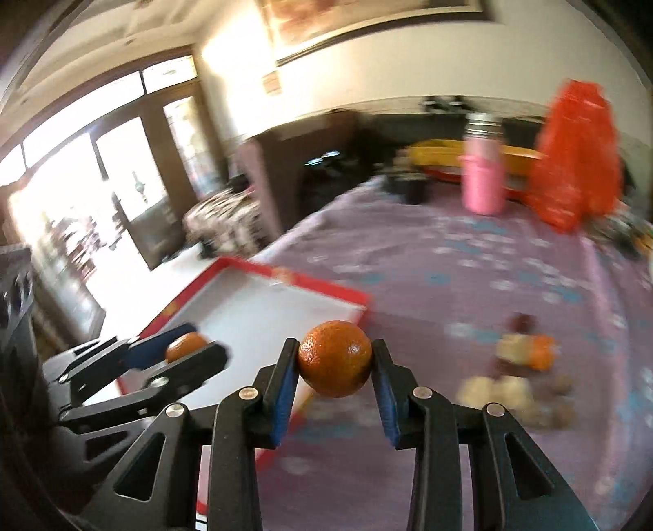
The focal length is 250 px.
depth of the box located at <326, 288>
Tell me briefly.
Maybe 28.6 centimetres.
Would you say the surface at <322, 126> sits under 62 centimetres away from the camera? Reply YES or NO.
NO
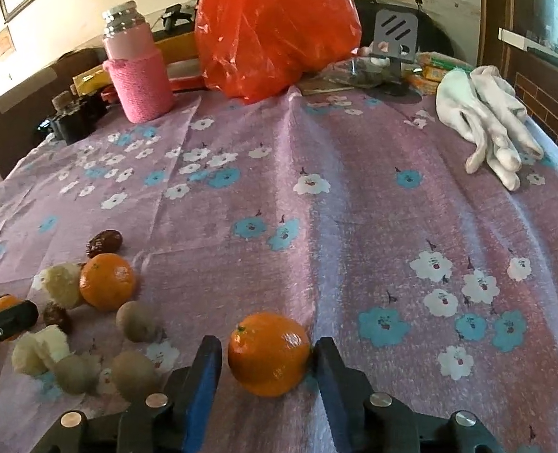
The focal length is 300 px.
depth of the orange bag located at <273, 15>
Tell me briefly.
Maybe 31.1 centimetres.
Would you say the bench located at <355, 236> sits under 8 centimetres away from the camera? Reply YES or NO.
NO
